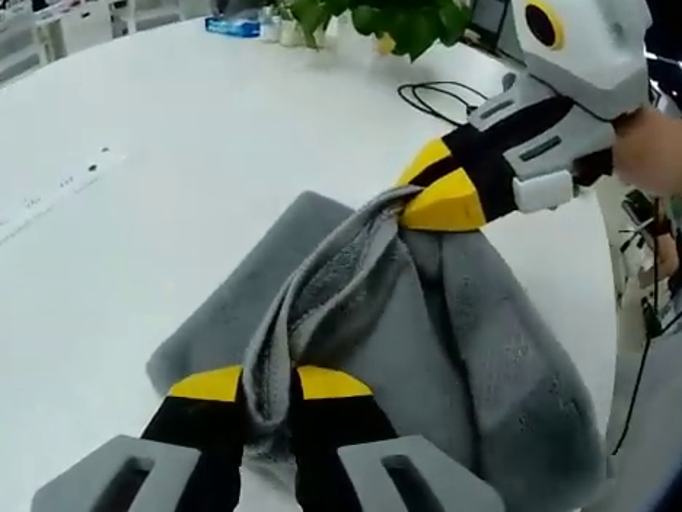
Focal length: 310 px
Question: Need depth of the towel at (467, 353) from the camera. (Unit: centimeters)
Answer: about 15.0 centimeters

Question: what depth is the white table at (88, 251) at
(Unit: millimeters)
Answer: about 179 millimeters

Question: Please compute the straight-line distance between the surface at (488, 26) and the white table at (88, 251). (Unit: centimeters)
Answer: about 697.7 centimeters

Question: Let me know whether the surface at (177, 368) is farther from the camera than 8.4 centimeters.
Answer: yep

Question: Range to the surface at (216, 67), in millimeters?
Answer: about 422 millimeters

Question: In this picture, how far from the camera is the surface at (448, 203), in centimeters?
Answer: about 15.1 centimeters

